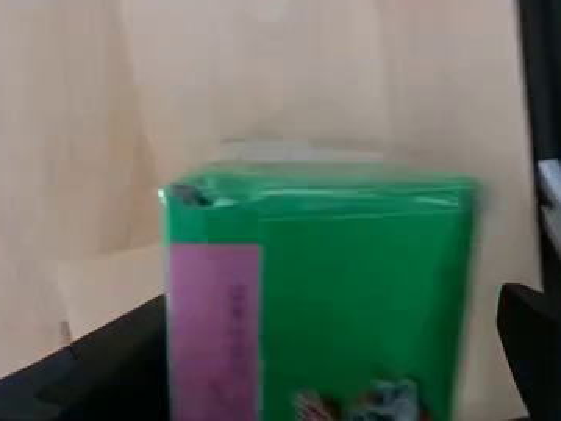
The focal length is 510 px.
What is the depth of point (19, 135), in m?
0.181
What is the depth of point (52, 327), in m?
0.195
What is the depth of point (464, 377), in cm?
22.3
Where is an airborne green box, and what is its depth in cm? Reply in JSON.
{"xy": [319, 249], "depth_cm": 8.0}
